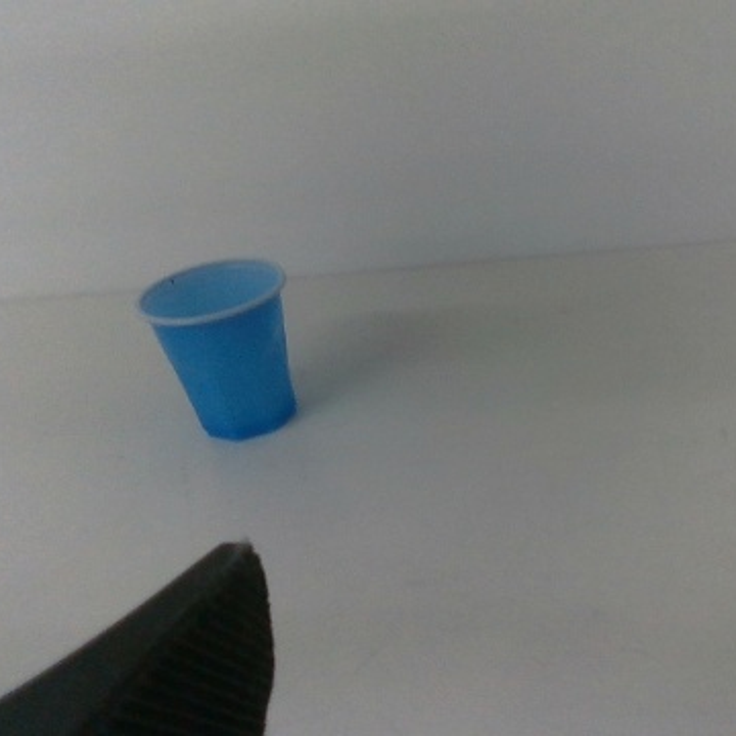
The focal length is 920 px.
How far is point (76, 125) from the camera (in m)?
0.607
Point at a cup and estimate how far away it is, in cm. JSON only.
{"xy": [225, 352], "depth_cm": 44.2}
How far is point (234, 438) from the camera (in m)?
0.478
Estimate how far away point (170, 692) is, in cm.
8.8
